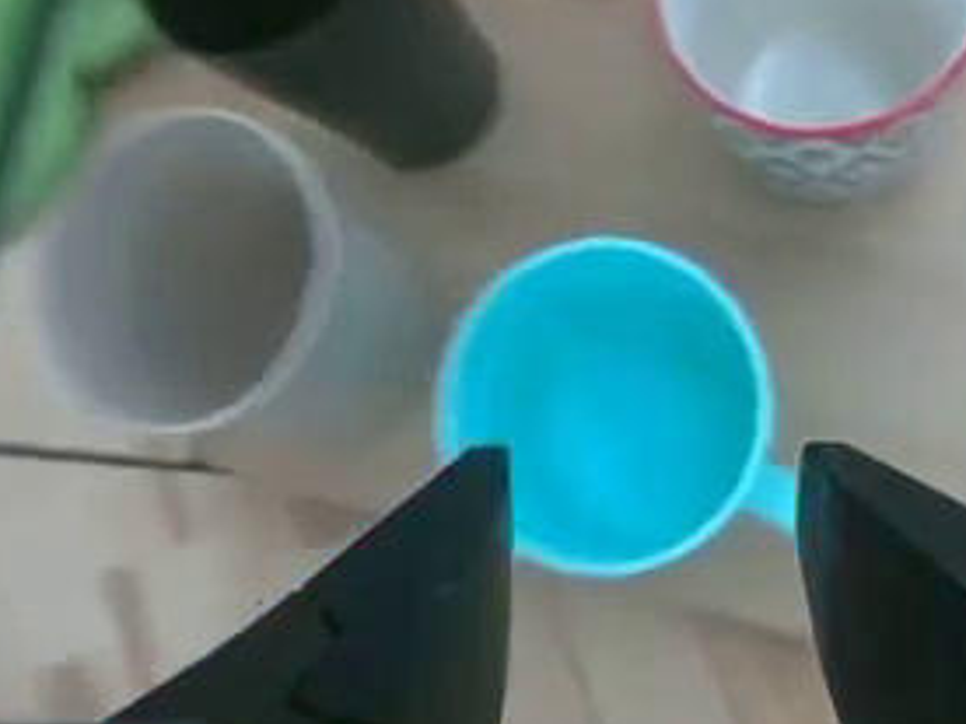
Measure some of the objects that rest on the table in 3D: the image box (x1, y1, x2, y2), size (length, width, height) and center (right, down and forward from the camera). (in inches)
white cup: [38, 112, 434, 441], [3.3, 3.3, 4.8], [-2.4, -0.6, 14.0] in

